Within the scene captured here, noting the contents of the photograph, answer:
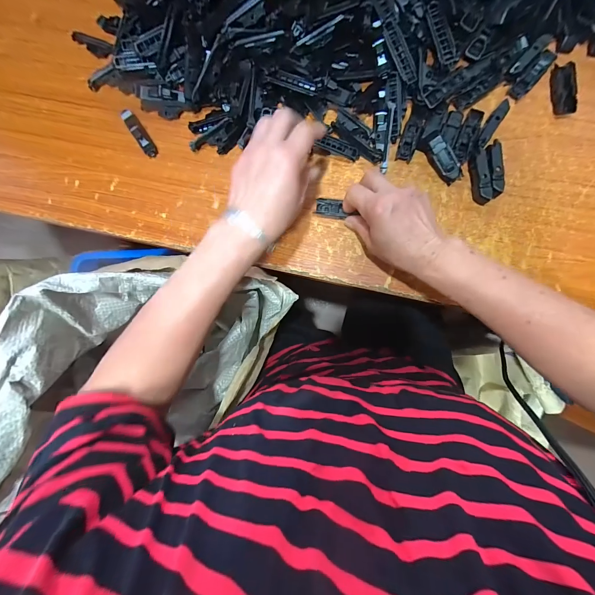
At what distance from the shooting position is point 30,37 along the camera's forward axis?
43.0 centimetres

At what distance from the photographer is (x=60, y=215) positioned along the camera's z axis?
419mm

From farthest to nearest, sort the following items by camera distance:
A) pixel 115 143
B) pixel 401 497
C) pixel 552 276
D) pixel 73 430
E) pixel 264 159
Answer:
1. pixel 115 143
2. pixel 552 276
3. pixel 264 159
4. pixel 73 430
5. pixel 401 497

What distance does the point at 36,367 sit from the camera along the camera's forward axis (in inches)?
11.63

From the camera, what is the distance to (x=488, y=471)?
0.571 ft

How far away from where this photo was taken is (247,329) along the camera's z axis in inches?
15.75

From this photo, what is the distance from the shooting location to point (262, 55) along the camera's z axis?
1.164 ft

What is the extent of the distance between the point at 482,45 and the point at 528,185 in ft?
0.603

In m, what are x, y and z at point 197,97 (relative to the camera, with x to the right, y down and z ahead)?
(-0.135, -0.268, 0.380)

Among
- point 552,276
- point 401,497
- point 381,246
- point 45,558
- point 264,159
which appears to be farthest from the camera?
point 552,276

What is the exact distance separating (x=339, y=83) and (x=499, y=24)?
200 millimetres

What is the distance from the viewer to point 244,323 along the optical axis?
0.398 meters

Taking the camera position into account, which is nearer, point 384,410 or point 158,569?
point 158,569

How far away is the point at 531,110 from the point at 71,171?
25.38 inches

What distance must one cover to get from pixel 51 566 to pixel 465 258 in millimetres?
363

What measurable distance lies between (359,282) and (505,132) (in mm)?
269

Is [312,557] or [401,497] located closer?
[312,557]

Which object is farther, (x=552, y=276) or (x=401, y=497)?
(x=552, y=276)

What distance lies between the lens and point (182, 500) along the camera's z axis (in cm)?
17.8

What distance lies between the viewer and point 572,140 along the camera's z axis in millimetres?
360

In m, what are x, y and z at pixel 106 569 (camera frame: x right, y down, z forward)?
(-0.095, 0.135, 0.141)

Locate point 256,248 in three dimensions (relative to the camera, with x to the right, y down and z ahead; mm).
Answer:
(-41, -48, 282)

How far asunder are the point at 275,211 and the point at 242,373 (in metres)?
0.218
